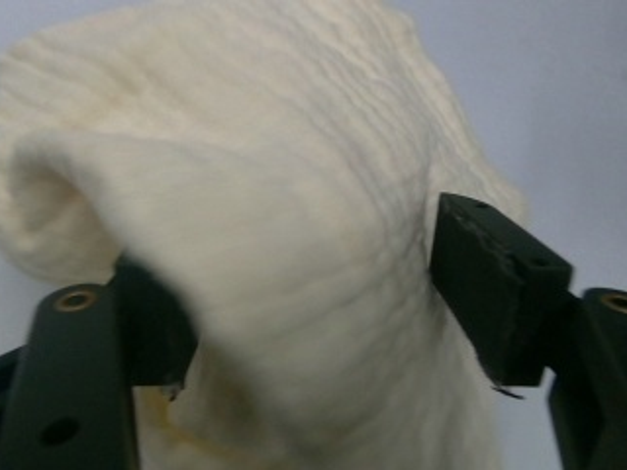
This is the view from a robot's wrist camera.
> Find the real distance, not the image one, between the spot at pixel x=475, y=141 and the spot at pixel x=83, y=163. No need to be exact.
Best guess: 6 inches.
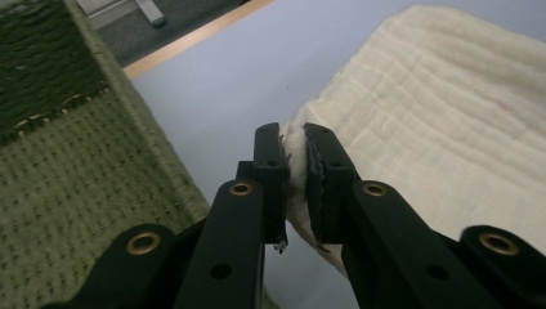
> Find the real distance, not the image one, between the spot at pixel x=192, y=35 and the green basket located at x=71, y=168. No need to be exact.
Best guess: 8 inches.
